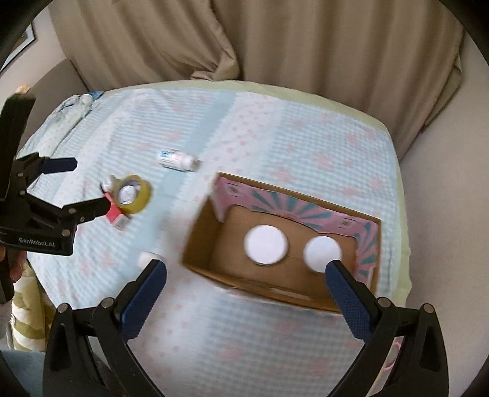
| distance camera to the cardboard box (centimetres) | 32.2 |
| shallower of the checked cloth and the red packet | red packet |
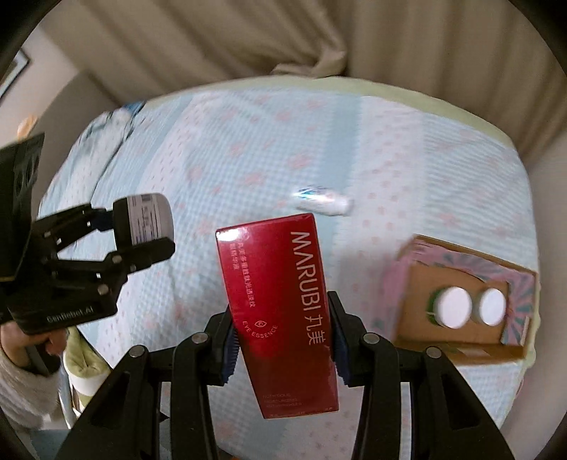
| distance camera to the pink cardboard box seen at 426,295 (centimetres) | 31.3 |
| shallower of the red MARUBI box seen at 280,311 and the small white bottle | red MARUBI box |
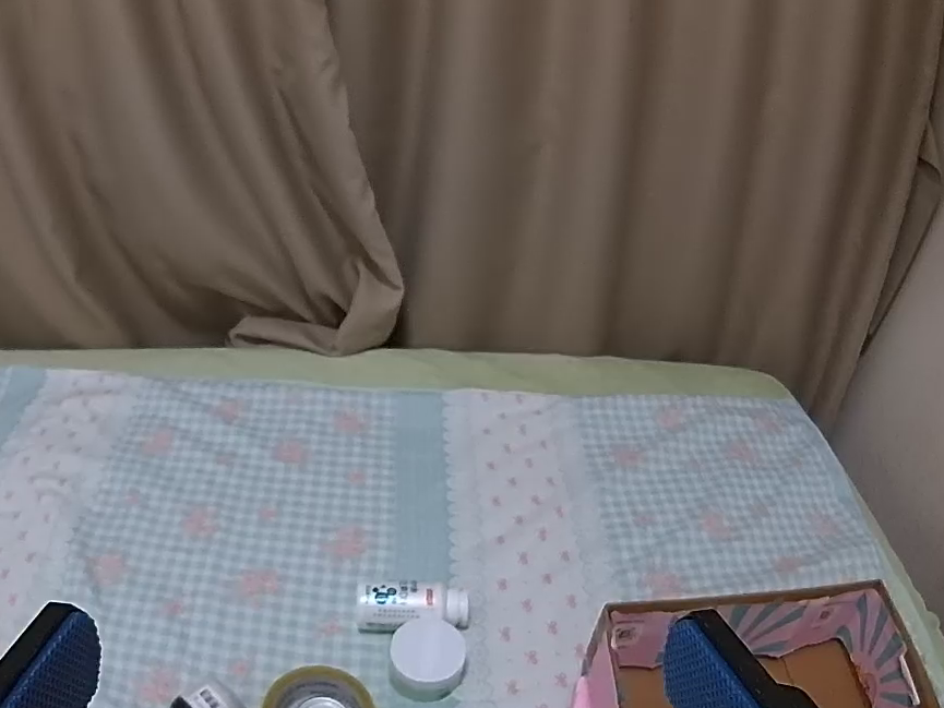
| distance camera to the bed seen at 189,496 (centimetres) | 81.0 |
